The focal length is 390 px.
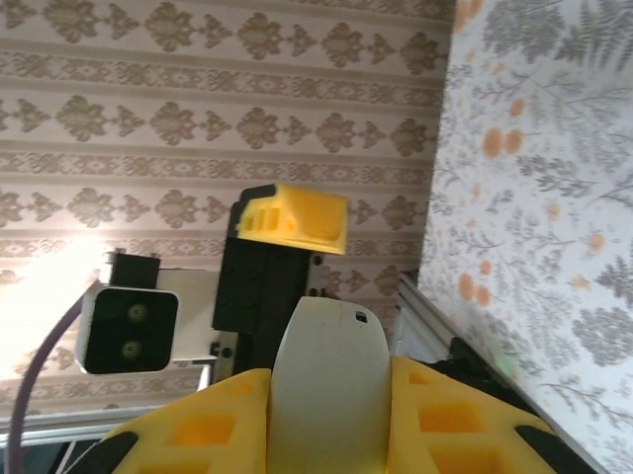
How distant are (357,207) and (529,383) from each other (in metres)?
0.404

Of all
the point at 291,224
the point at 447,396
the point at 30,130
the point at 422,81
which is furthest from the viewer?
the point at 422,81

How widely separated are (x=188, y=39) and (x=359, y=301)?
55.7 centimetres

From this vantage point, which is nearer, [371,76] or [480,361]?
[480,361]

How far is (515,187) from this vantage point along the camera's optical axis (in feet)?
1.496

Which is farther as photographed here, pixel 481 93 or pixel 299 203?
pixel 481 93

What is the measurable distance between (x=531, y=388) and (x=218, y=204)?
53.4 cm

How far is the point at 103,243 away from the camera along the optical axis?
0.656 meters

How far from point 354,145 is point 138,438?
666 millimetres

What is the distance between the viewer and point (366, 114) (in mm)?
678

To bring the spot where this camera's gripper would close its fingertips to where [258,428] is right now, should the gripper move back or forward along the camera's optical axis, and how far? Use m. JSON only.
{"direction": "back", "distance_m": 0.026}

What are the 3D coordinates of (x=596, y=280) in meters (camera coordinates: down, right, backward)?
(0.041, 0.255, -0.351)

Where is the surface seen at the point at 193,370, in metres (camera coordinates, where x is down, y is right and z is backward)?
(0.263, -0.247, -0.754)

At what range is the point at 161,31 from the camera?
581mm

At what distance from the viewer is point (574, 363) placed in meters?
0.375

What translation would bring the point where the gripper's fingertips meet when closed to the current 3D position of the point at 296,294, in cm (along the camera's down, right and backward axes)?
(-0.2, -1.5, -13.1)

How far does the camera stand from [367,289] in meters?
0.782

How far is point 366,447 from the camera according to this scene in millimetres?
76

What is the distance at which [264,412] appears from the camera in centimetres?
7.2

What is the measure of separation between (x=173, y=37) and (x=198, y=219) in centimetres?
29.1

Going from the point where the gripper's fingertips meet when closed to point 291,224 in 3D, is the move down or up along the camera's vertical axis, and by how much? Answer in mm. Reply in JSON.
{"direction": "up", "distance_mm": 41}

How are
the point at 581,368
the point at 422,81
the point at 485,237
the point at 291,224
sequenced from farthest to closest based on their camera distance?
1. the point at 422,81
2. the point at 485,237
3. the point at 581,368
4. the point at 291,224

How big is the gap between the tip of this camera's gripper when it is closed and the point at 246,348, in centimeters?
13.3

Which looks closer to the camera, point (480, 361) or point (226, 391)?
point (226, 391)

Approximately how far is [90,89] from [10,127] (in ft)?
0.438

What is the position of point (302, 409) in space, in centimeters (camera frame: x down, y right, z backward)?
(3.4, -0.3, -7.7)

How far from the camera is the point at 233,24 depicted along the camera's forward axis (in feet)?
1.957
